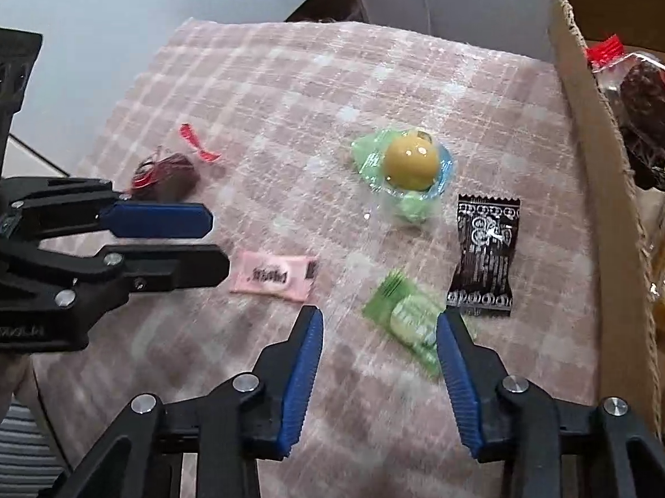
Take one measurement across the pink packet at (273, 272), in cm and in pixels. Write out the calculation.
Physical span ≈ 2.1 cm
Edges: (270, 296), (276, 254)
Span in the image = √((276 − 270)² + (296 − 254)²) = 42 px
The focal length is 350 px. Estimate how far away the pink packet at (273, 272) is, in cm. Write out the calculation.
Distance from the camera = focal length × physical span / span in the image = 350 × 2.1 / 42 = 17.5 cm
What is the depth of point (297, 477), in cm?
12.7
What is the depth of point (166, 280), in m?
0.111
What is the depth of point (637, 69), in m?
0.090
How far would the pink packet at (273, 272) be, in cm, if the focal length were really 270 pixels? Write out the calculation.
Distance from the camera = focal length × physical span / span in the image = 270 × 2.1 / 42 = 13.5 cm
